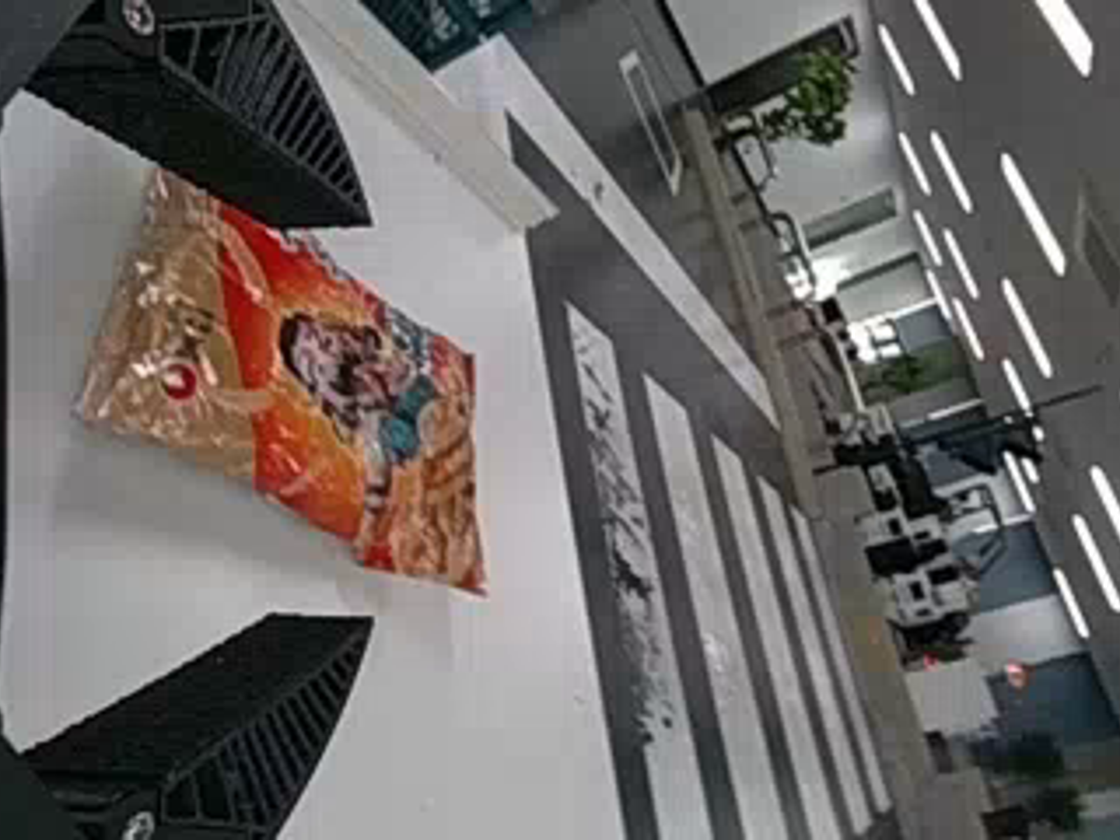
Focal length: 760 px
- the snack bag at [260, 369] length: 18.7 centimeters
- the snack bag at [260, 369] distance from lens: 31.3 centimeters
